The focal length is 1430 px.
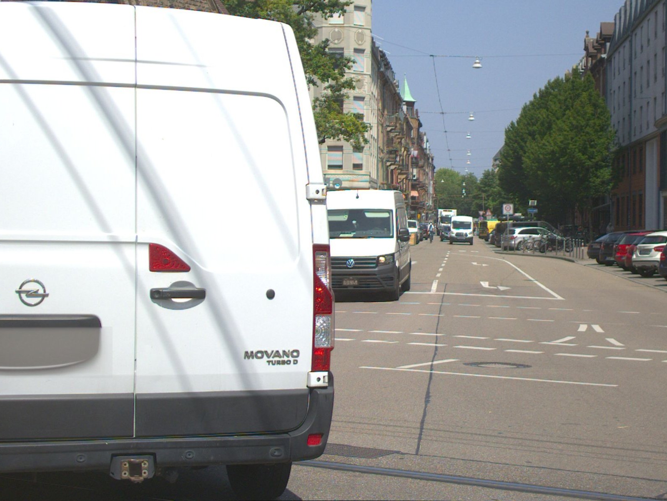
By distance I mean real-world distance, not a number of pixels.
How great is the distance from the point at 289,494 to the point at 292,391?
79 cm

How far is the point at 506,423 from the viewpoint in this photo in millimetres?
11068

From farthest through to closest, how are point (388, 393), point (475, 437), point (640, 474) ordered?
1. point (388, 393)
2. point (475, 437)
3. point (640, 474)

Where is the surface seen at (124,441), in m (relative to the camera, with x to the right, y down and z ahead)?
(-0.92, 0.83, 6.30)

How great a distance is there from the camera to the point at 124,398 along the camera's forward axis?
6380 mm

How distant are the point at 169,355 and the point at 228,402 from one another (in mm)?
358

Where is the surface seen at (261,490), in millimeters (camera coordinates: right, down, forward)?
(-359, 1191, 7136)

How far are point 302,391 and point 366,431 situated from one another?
384cm

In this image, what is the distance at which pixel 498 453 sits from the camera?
31.5 ft

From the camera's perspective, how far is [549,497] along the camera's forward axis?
801 cm

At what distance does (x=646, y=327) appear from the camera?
23968 mm

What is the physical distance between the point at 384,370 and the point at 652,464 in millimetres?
6269

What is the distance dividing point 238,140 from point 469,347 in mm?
12579

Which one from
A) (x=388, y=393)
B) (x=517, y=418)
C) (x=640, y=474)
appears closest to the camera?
(x=640, y=474)

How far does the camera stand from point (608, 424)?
1120 cm

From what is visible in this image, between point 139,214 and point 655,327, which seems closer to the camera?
point 139,214

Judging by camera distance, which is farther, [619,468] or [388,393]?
[388,393]

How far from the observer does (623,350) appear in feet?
63.3

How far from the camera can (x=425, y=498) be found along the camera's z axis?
312 inches

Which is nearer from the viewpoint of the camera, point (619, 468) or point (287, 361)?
point (287, 361)

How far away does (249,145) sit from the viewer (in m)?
6.64

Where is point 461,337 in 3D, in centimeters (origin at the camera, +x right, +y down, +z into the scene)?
(183, 124, 2042)

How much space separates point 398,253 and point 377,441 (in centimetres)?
2191
